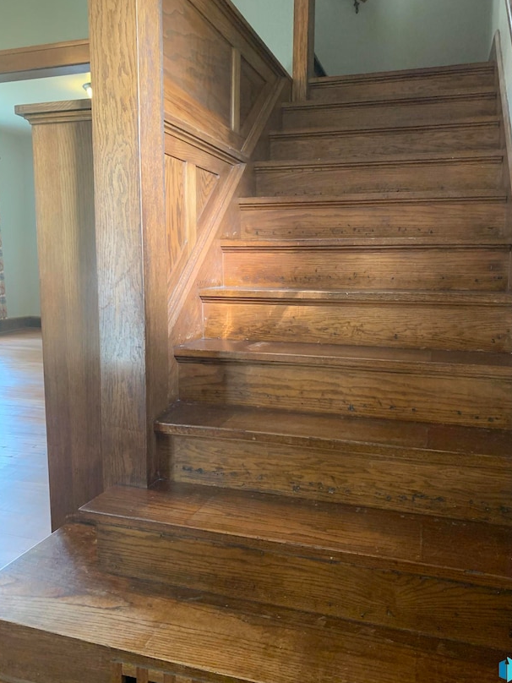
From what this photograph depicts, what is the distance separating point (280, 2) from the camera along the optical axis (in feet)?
11.8

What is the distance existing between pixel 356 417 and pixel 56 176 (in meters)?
1.16

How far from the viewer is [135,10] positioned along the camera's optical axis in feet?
4.22

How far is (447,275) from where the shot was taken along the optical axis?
177 centimetres

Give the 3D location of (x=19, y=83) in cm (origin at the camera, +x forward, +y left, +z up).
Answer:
(524, 236, 257)

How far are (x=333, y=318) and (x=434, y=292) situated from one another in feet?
1.07

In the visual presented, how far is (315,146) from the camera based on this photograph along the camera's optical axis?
2529 millimetres

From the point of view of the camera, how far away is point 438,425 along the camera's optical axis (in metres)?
1.38

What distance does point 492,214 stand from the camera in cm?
188

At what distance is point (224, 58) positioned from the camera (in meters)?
1.96

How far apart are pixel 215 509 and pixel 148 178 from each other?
2.79ft

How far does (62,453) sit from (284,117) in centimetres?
205

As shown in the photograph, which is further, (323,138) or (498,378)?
(323,138)

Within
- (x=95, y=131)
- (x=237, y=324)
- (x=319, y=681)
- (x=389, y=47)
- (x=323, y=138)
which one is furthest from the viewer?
(x=389, y=47)

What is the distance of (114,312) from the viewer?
139 centimetres

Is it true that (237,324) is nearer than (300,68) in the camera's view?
Yes

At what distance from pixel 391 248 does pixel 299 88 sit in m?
1.59

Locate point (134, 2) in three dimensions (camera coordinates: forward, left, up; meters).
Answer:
(1.28, 0.30, 0.83)

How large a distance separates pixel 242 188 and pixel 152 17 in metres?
0.87

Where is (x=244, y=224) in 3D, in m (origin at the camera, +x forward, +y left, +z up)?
(2.16, 0.05, 0.48)

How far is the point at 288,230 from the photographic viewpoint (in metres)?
2.11

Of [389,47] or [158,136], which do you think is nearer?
[158,136]

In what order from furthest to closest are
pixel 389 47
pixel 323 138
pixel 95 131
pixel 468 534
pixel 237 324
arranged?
1. pixel 389 47
2. pixel 323 138
3. pixel 237 324
4. pixel 95 131
5. pixel 468 534
